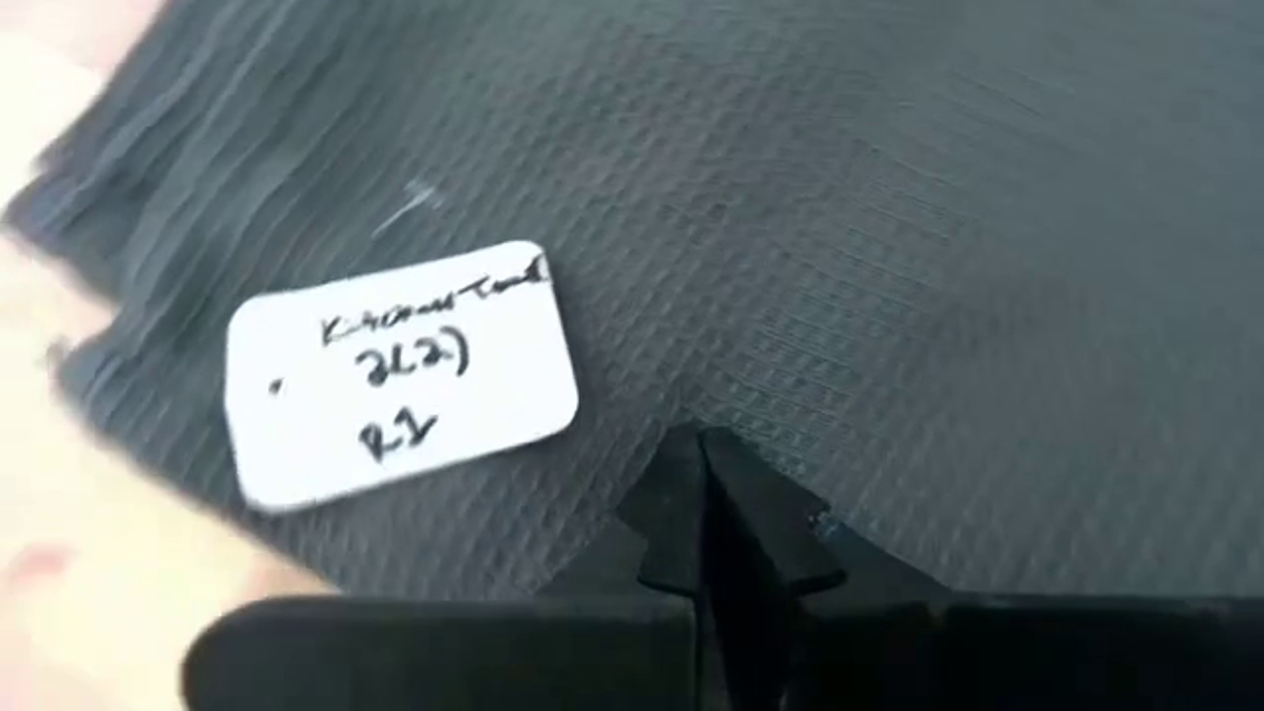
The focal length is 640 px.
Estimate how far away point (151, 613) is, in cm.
10.7
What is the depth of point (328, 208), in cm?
10.6
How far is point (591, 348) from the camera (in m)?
0.105
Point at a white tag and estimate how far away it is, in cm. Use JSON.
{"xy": [401, 374], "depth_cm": 10.0}
